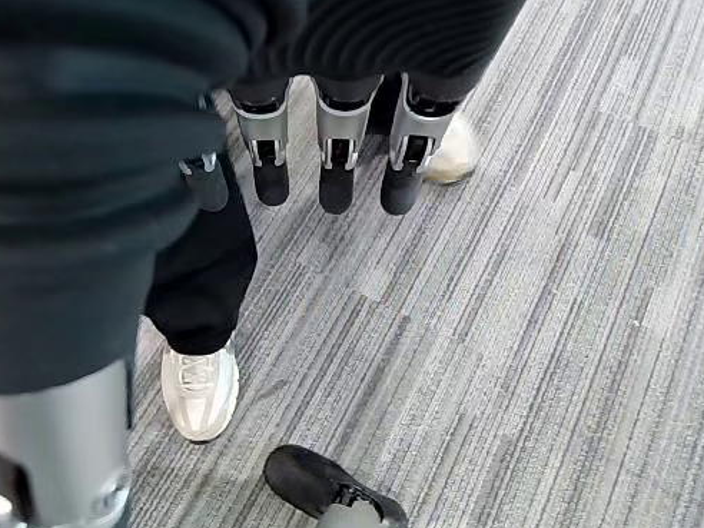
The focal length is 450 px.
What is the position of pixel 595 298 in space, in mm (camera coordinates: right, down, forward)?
(345, 51, 680)

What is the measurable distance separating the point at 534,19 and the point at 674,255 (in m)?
0.477

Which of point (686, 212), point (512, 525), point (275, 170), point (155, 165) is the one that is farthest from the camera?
point (686, 212)

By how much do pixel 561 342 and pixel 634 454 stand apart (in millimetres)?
162

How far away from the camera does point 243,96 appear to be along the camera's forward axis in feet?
0.426

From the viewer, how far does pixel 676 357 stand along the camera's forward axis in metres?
0.653

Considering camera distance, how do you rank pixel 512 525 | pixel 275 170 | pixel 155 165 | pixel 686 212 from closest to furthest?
pixel 155 165 → pixel 275 170 → pixel 512 525 → pixel 686 212

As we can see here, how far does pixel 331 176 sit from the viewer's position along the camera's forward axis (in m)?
0.183

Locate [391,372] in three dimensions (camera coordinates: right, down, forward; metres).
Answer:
(0.054, 0.153, 0.628)

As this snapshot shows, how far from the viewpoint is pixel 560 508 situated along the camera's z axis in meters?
0.579

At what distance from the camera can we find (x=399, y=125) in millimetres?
146

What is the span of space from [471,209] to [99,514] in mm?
706

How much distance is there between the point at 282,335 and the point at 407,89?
21.98 inches

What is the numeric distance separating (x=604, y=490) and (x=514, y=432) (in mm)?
125

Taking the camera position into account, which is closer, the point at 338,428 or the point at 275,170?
the point at 275,170

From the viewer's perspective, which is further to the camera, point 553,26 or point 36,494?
point 553,26

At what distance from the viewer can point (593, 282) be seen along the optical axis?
27.11 inches

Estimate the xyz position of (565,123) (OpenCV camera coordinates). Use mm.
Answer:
(344, -226, 790)

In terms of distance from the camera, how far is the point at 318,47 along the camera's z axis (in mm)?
84

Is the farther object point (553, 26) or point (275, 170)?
point (553, 26)

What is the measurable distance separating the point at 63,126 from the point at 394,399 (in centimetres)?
61.0

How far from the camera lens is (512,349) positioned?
647mm

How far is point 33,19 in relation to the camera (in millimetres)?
42
